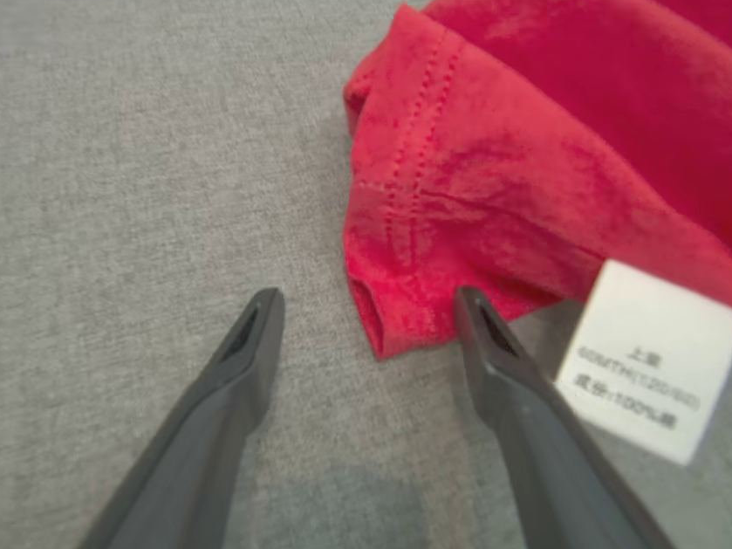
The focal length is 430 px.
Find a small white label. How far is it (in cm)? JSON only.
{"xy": [656, 338], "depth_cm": 7.8}
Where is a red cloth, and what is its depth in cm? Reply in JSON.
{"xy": [648, 102], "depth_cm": 8.3}
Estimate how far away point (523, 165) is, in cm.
9.1
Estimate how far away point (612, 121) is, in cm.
9.0
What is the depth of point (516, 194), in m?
0.092
